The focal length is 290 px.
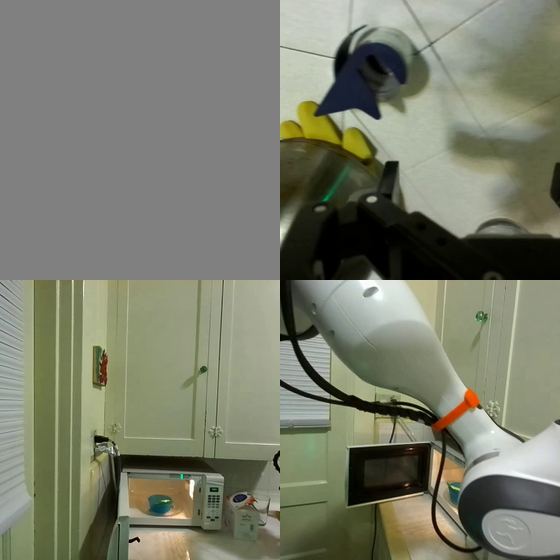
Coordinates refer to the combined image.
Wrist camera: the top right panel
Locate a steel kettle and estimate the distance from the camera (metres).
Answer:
[286, 206], 0.238 metres

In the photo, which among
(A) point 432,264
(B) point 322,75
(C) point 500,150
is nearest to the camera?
(A) point 432,264

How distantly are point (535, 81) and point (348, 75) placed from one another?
0.573 feet

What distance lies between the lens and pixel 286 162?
0.27 metres

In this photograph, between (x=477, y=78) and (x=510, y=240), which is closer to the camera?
(x=510, y=240)

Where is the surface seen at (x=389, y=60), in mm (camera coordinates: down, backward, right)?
(-64, -228, -24)

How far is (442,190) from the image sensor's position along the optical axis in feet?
1.17

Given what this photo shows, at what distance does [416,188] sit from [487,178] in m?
0.09

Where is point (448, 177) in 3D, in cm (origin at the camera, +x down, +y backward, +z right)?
(4.5, -34.3, 3.4)

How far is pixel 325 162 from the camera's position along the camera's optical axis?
284mm

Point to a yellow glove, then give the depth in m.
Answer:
(315, 124), 0.308 m

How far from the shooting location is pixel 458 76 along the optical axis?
279 millimetres

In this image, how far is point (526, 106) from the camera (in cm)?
28.9

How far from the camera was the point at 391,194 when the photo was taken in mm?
127

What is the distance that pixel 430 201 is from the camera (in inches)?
14.42

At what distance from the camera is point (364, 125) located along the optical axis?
0.32 m

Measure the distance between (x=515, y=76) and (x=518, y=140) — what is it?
7.2 cm

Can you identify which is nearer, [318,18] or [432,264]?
[432,264]

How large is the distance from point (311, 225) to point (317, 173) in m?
0.18
